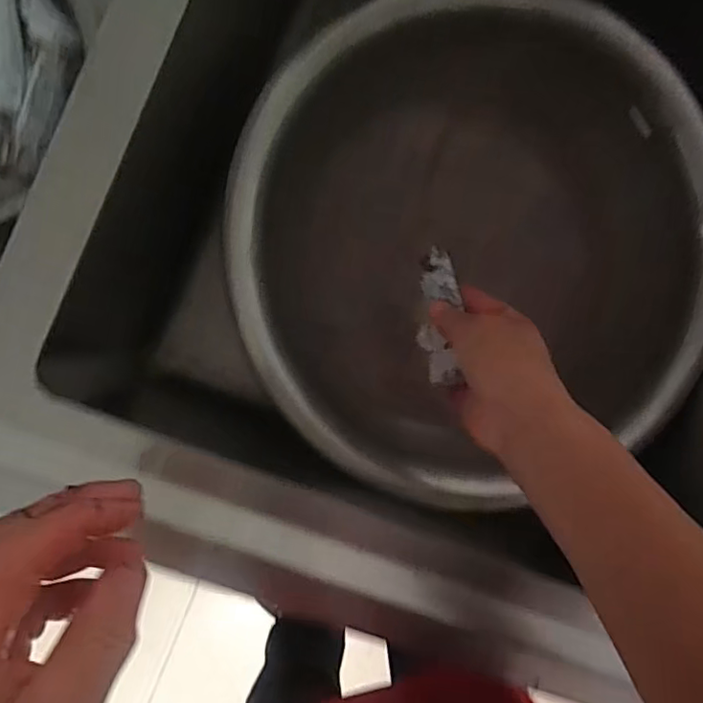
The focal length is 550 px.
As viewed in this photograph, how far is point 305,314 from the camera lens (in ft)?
2.094

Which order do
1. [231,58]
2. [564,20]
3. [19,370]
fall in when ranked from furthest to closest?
[231,58] → [564,20] → [19,370]

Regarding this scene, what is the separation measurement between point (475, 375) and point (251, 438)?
33.8cm

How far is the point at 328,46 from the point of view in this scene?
1.530 feet

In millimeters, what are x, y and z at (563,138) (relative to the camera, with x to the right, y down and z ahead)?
(221, -220, 565)

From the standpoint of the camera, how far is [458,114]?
57.5 cm

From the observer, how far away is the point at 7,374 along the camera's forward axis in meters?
0.355

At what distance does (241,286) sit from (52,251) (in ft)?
0.477

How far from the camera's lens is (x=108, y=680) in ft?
0.715

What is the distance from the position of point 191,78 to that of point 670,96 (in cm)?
44.2

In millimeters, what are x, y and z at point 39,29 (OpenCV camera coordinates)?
(-269, -278, 509)

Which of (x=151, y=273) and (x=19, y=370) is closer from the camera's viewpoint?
(x=19, y=370)

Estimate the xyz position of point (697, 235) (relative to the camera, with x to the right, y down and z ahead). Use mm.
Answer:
(329, -110, 504)

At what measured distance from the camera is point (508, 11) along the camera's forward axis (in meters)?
0.498

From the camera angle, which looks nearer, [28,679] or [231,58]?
[28,679]

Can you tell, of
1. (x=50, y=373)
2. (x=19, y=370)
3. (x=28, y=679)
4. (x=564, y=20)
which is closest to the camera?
(x=28, y=679)

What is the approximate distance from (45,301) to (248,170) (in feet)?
0.632

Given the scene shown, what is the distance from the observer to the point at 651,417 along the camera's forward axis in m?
0.510

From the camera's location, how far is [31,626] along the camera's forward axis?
25.4cm

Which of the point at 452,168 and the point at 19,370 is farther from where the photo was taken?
the point at 452,168

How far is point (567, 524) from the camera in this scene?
0.322 m

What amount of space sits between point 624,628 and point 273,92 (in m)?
0.462

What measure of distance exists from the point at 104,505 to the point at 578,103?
1.786 ft
